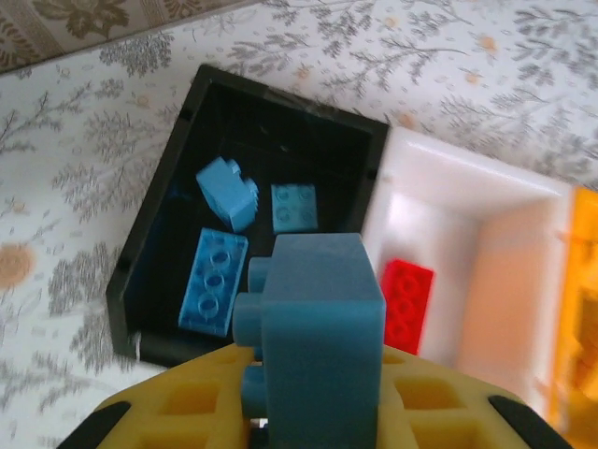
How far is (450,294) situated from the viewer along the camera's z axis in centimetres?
28.1

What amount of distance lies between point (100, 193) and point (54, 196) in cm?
3.2

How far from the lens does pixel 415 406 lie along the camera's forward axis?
0.071 metres

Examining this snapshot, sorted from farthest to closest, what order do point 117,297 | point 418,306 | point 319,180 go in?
point 319,180
point 418,306
point 117,297

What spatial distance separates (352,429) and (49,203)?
0.284 meters

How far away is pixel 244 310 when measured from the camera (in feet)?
0.225

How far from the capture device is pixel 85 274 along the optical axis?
258mm

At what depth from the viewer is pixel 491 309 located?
250 mm

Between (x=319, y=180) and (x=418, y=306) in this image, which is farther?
(x=319, y=180)

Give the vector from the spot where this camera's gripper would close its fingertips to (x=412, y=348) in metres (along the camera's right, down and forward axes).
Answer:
(0.073, 0.050, 0.153)

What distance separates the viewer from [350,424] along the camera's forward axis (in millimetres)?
63

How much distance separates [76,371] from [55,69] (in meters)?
0.229

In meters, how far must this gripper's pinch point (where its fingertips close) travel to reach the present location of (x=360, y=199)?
0.128

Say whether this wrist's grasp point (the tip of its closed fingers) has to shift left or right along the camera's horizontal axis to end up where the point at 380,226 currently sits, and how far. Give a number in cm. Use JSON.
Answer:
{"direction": "right", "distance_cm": 4.3}

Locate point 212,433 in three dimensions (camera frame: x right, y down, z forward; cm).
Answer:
(-1.4, 3.2, 5.5)

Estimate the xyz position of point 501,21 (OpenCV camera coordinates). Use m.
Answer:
(0.188, -0.192, 0.341)

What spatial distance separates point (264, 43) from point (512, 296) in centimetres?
27.2

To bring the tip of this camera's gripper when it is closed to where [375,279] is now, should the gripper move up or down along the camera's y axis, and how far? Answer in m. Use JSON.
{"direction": "up", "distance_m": 0.024}

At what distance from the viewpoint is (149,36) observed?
0.983ft

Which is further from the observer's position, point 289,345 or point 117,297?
point 117,297

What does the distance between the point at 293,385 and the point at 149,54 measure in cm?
31.2

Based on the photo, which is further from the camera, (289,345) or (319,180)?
(319,180)

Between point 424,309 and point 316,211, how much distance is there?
0.334 ft

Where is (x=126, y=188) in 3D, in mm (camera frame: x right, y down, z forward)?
(-132, -28, 272)

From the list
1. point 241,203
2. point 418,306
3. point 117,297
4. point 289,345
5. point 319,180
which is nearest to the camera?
point 289,345

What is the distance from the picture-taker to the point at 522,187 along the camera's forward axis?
0.743 ft

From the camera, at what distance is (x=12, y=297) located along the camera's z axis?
0.249 m
